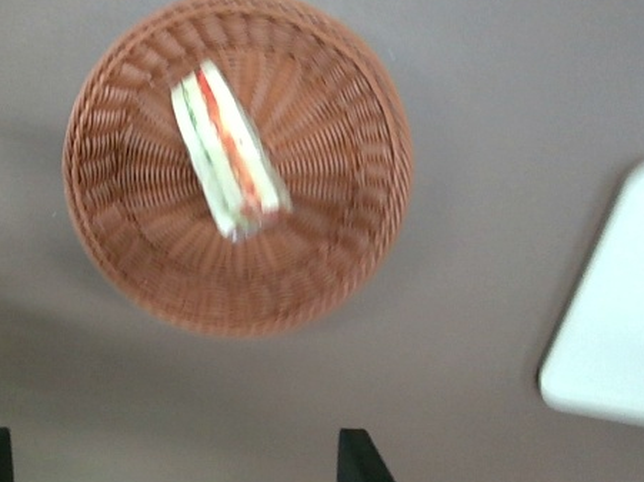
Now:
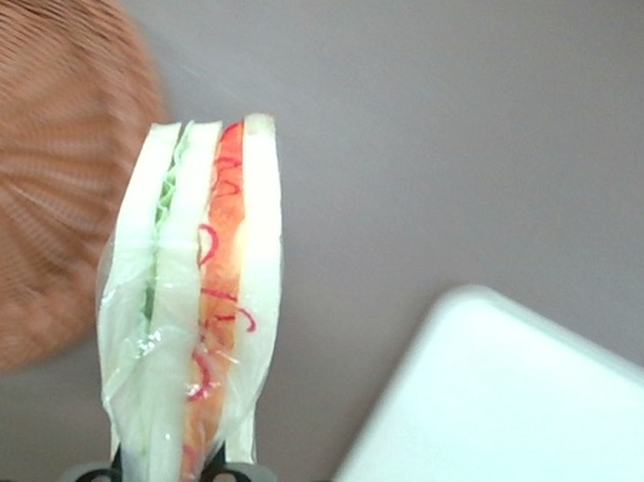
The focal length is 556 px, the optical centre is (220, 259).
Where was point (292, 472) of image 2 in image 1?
[521, 331]
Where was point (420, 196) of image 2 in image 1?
[596, 97]
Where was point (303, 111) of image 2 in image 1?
[488, 59]
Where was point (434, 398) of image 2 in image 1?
[628, 250]
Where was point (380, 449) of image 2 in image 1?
[589, 298]
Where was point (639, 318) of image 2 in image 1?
out of view
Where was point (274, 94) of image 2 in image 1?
[462, 52]
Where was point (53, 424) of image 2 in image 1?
[337, 342]
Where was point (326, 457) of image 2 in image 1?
[546, 313]
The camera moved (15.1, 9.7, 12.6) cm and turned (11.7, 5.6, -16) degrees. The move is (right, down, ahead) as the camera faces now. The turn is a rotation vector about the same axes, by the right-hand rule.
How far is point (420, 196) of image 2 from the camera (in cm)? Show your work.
Same point in image 1: (596, 97)
Lens distortion: small
Corrected for the turn = (596, 97) rotated by (-11.7, -5.6, 16) degrees = (528, 312)
Parallax in y = 312 - 196 = 116 px
Pixels from centre = 312 - 259 = 53 px
Depth = (focal length * move down - pixels from centre * move ahead) / parallax = (556 * 9.7 - 53 * 12.6) / 116 = (5393.2 - 667.8) / 116 = 4725.4 / 116 = 40.7 cm
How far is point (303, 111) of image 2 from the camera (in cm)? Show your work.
Same point in image 1: (488, 59)
Lens distortion: small
Corrected for the turn = (488, 59) rotated by (-11.7, -5.6, 16) degrees = (442, 251)
Parallax in y = 251 - 111 = 140 px
Pixels from centre = 251 - 259 = -8 px
Depth = (focal length * move down - pixels from centre * move ahead) / parallax = (556 * 9.7 - (-8) * 12.6) / 140 = (5393.2 - (-100.8)) / 140 = 5494 / 140 = 39.2 cm
